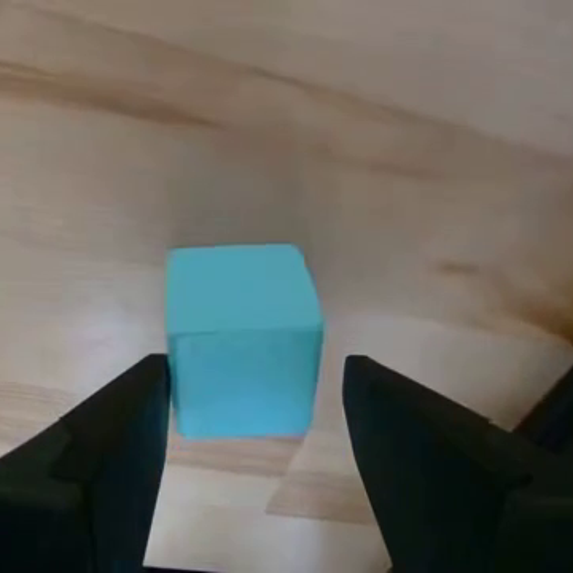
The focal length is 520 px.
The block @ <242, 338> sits 0.092m from the camera.
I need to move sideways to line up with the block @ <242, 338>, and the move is 0.005m to the left.
